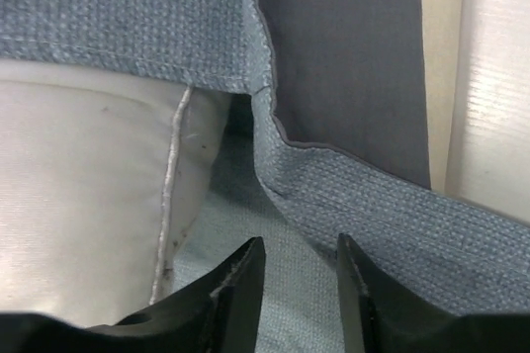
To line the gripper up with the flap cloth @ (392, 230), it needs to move 4 cm to the right.
